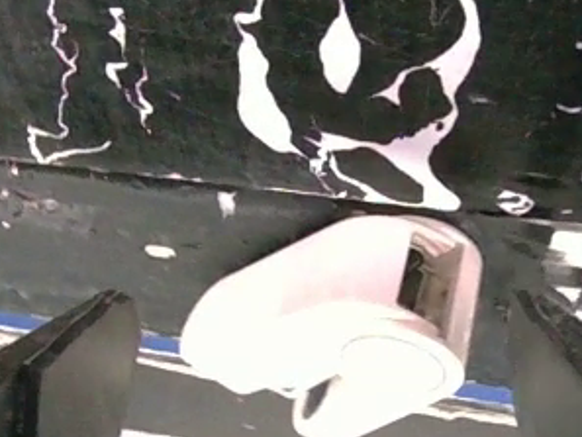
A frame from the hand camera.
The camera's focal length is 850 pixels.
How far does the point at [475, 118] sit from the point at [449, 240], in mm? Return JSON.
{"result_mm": 31}
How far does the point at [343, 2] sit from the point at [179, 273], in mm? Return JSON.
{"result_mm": 93}
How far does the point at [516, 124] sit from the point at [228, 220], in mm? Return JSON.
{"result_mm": 67}
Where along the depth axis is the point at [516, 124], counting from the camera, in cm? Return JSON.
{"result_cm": 13.6}
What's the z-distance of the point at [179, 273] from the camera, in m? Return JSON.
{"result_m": 0.200}
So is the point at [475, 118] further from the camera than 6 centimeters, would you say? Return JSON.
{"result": true}
